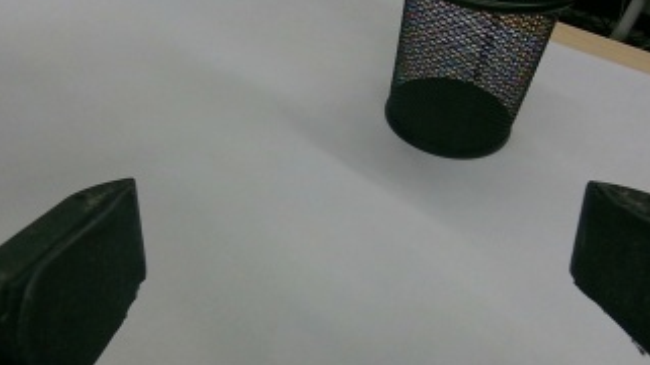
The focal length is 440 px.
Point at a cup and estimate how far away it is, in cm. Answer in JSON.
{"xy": [474, 39], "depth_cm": 21.8}
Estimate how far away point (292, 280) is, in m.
0.202
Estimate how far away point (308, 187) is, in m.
0.245
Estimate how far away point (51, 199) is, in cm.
23.2
